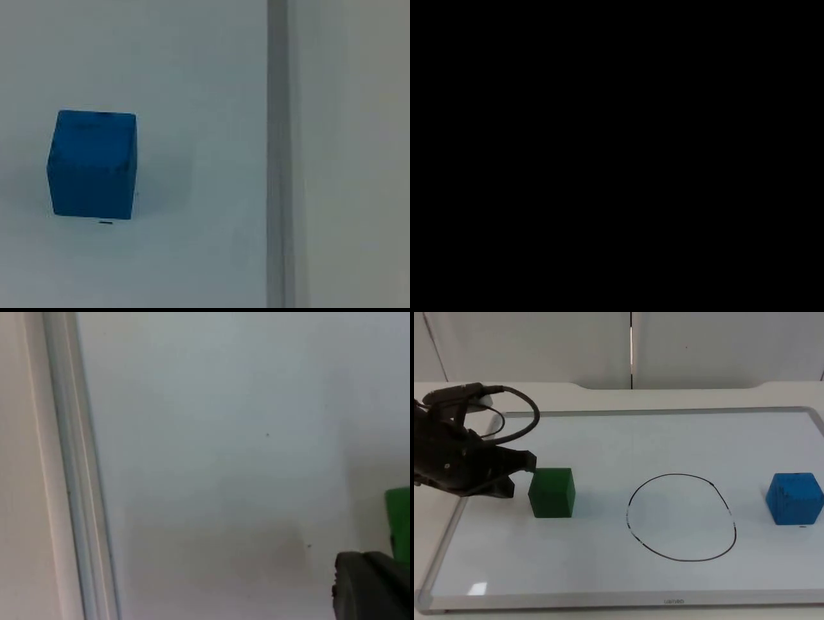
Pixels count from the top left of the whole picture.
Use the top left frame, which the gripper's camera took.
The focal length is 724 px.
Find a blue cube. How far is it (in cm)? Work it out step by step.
Pixel: (94, 163)
Edge pixels: (89, 217), (94, 111)
Size in pixels = √((94 - 89)² + (217 - 111)²) = 106 px
Real size ≈ 6.8 cm
Distance from the camera = focal length × real size / size in pixels = 724 × 6.8 / 106 = 46.4 cm
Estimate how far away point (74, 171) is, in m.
0.433
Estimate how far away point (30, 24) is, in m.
0.591
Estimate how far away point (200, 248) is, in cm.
45.1
